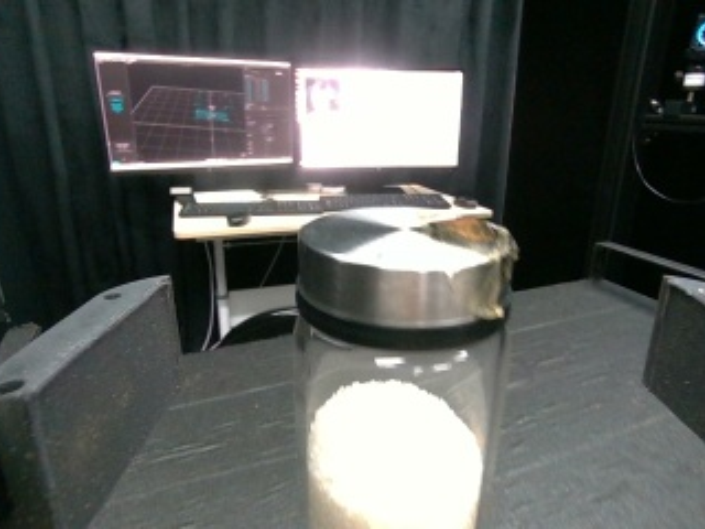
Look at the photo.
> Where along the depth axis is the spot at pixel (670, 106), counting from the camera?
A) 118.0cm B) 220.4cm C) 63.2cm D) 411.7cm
A
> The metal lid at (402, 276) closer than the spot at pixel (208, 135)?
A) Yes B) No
A
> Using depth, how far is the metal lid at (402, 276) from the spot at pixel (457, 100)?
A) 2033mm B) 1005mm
A
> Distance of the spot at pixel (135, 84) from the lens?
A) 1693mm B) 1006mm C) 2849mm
A
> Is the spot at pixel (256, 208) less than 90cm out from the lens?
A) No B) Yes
A
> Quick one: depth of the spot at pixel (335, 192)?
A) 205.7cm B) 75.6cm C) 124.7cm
A
